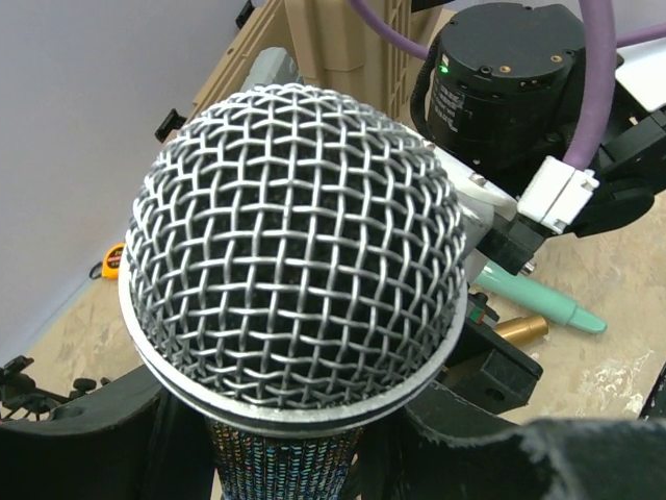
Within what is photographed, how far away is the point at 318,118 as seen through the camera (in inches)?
2.53

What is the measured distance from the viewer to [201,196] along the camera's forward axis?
0.06 metres

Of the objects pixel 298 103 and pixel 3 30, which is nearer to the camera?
pixel 298 103

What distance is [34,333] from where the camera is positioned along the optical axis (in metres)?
0.68

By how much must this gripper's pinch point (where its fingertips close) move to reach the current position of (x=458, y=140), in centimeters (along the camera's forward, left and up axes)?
(6.9, -7.4, 7.8)

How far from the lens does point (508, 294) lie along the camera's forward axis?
0.53 m

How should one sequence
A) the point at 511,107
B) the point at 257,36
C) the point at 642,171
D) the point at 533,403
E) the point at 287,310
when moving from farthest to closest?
1. the point at 257,36
2. the point at 533,403
3. the point at 642,171
4. the point at 511,107
5. the point at 287,310

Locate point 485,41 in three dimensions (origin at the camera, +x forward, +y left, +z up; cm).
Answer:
(19.5, -6.5, 9.0)

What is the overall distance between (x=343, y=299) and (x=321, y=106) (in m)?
0.03

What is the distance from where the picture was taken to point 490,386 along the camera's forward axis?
17.6 centimetres

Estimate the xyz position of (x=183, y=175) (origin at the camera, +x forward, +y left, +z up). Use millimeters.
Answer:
(64, 22, 11)

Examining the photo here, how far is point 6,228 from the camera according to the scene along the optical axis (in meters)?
0.60

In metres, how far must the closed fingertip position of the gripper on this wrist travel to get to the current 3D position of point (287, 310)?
0.09

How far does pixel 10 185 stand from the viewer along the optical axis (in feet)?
1.89

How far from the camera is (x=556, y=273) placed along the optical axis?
1.813 ft

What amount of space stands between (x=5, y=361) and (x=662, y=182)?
2.745 ft

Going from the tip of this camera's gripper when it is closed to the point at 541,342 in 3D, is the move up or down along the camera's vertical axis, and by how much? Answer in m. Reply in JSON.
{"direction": "down", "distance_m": 0.080}

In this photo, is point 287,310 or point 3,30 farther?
point 3,30

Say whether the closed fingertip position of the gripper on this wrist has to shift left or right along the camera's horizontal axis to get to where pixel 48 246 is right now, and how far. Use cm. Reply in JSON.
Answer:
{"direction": "left", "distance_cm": 41.7}

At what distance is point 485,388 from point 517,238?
0.231ft

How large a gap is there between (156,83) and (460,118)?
0.61 metres

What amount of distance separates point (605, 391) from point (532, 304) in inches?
4.42

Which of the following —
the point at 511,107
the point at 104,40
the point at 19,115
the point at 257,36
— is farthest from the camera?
the point at 257,36

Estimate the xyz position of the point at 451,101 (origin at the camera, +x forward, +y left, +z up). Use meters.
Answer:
(0.204, -0.053, 0.067)

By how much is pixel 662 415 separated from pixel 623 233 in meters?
0.21

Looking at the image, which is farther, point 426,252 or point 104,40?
point 104,40

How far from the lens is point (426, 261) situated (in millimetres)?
67
